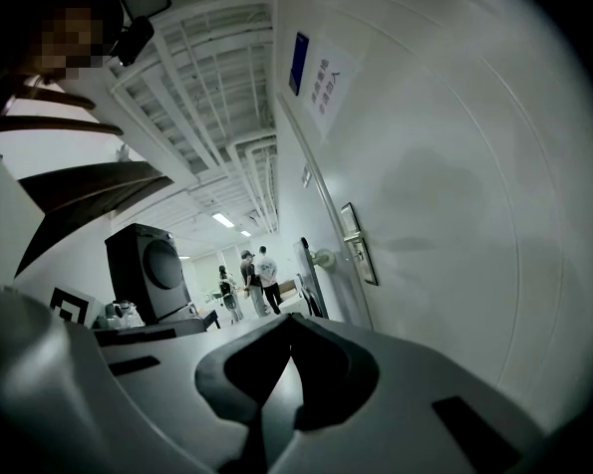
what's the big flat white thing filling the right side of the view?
It's a white door.
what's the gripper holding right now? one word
Nothing
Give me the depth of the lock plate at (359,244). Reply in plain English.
It's about 541 mm away.
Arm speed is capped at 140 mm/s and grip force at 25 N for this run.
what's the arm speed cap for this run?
The arm speed is capped at 140 mm/s.
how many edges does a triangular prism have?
9 edges
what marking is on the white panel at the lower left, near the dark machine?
It has a black square marker printed on it, like a fiducial tag.
